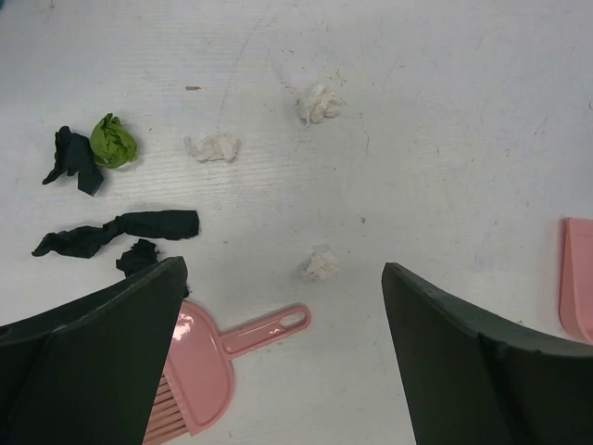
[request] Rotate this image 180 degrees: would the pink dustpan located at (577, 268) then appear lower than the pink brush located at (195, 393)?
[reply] yes
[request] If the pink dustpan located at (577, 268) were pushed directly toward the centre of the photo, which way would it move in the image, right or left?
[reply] left
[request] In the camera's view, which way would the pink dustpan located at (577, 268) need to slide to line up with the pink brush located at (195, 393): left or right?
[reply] left
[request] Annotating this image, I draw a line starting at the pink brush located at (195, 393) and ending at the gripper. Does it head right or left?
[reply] right
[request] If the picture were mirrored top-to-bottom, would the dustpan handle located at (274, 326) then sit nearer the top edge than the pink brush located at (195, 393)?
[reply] no
